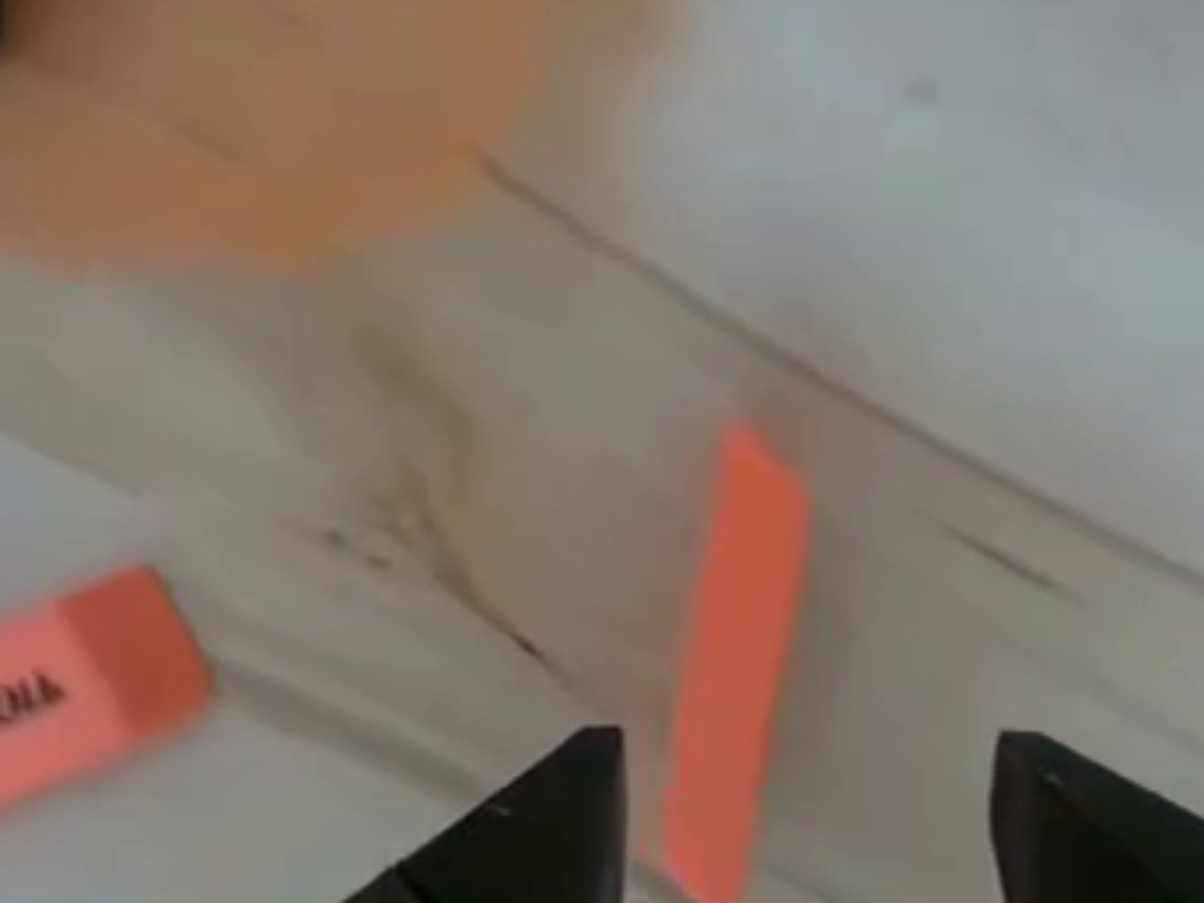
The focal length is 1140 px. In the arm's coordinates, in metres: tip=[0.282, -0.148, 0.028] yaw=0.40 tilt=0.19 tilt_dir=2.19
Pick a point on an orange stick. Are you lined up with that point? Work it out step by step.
Orange stick: at (754, 547)
Where the gripper would land: (797, 665)
Gap right in the image: about -0.006 m
Gap up in the image: about 0.016 m
Image right, in the arm's axes = (cos(yaw), sin(yaw)) = (cos(0.40), sin(0.40)) = (0.921, 0.389)
Image up, in the arm's axes = (-sin(yaw), cos(yaw)) = (-0.389, 0.921)
Move = gap right * image right + gap up * image up = -0.006 * (0.921, 0.389) + 0.016 * (-0.389, 0.921) = (-0.012, 0.012) m
New position = tip + move = (0.282, -0.148) + (-0.012, 0.012) = (0.270, -0.136) m
Length of the move = sqrt((-0.012)^2 + 0.012^2) = 0.017 m
Lined up (within 0.02 m)? 0.017 < 0.02, so yes
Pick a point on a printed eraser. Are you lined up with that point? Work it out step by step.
Printed eraser: at (29, 701)
Where the gripper would land: (797, 665)
Gap right in the image: about -0.098 m
Gap up in the image: about -0.003 m
Image right, in the arm's axes = (cos(yaw), sin(yaw)) = (cos(0.40), sin(0.40)) = (0.921, 0.389)
Image up, in the arm's axes = (-sin(yaw), cos(yaw)) = (-0.389, 0.921)
Move = gap right * image right + gap up * image up = -0.098 * (0.921, 0.389) + (-0.003) * (-0.389, 0.921) = (-0.089, -0.041) m
New position = tip + move = (0.282, -0.148) + (-0.089, -0.041) = (0.193, -0.189) m
Length of the move = sqrt((-0.089)^2 + (-0.041)^2) = 0.098 m
Lined up (within 0.02 m)? 0.098 >= 0.02, so no
